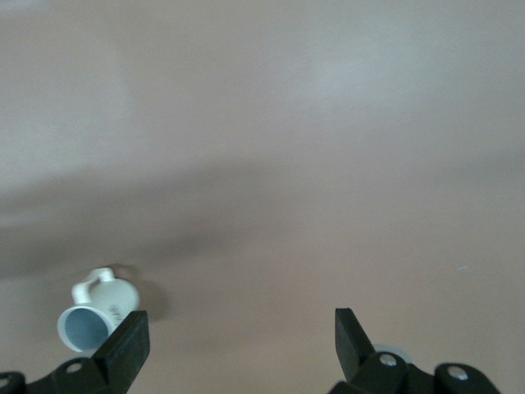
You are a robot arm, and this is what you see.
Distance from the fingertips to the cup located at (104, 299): 16.4 inches.
